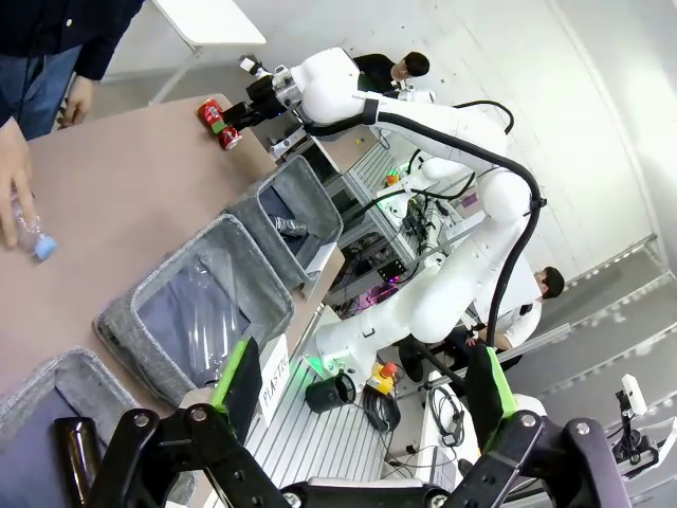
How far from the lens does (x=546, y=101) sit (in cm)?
269.2

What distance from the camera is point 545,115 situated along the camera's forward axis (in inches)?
108.47

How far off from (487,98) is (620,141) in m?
1.281

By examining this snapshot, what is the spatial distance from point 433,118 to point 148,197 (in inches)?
22.01

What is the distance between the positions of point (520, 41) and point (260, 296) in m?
3.054

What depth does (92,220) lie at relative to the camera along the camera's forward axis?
51.6 centimetres

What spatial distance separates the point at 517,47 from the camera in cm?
255.0

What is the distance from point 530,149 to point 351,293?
2.046 m

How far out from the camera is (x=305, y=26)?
116.44 inches

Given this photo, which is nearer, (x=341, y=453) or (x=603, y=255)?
(x=341, y=453)

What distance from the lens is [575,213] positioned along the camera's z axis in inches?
120.34

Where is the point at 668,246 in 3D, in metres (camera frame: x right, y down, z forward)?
(3.098, -0.128, 2.646)

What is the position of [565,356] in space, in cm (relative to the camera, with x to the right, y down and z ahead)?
(188.0, 79.8, 272.9)

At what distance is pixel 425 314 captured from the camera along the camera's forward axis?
0.844 meters

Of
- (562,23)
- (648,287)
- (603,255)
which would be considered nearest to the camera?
(562,23)

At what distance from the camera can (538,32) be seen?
242.3 cm

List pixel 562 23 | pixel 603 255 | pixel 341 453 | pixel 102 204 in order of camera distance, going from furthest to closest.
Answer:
pixel 603 255 → pixel 562 23 → pixel 341 453 → pixel 102 204

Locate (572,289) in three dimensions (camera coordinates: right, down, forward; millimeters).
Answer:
(2286, 290, 3259)

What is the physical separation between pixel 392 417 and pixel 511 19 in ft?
9.940

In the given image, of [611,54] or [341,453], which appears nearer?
[341,453]

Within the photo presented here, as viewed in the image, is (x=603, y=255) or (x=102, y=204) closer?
(x=102, y=204)

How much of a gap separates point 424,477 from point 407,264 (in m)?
1.237

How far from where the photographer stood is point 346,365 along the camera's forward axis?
100.9 cm
